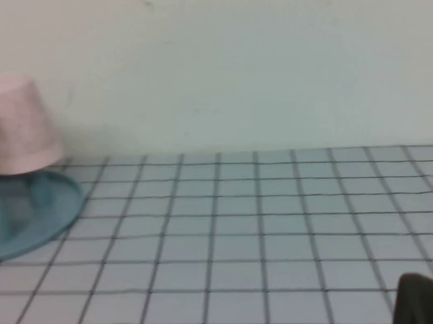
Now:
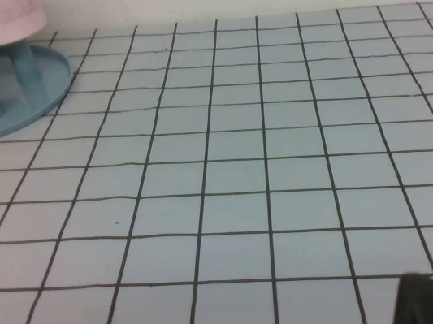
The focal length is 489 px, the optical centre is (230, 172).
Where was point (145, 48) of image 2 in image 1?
[152, 176]
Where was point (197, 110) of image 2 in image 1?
[199, 238]
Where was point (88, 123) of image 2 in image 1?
[95, 249]
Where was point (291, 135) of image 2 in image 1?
[289, 268]
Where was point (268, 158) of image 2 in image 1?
[267, 291]
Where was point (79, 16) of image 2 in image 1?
[93, 145]
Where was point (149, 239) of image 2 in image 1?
out of view
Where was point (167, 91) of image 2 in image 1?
[171, 219]
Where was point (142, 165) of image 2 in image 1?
[145, 293]
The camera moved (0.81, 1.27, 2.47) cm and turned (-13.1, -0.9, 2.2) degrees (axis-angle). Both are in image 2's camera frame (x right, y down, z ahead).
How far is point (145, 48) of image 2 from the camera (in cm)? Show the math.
In image 1: (152, 176)
Lens distortion: small
With the camera's turn undone = (152, 176) rotated by (13.1, 0.9, -2.2) degrees = (156, 66)
Shift in y = 66 - 48 = 18 px
Pixels from centre = 66 - 172 = -106 px
Depth = (focal length * move down - pixels from centre * move ahead) / shift = (489 * 1.27 - (-106) * 2.47) / 18 = (621.03 - (-261.82)) / 18 = 882.85 / 18 = 49.0 cm
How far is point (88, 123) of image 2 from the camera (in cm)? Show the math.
In image 1: (95, 249)
Lens distortion: small
With the camera's turn undone = (95, 249) rotated by (13.1, 0.9, -2.2) degrees = (106, 141)
Shift in x = 106 - 88 = 18 px
Pixels from centre = 106 - 230 = -124 px
Depth = (focal length * move right - pixels from centre * move ahead) / shift = (489 * 0.81 - (-124) * 2.47) / 18 = (396.09 - (-306.28)) / 18 = 702.37 / 18 = 39.0 cm
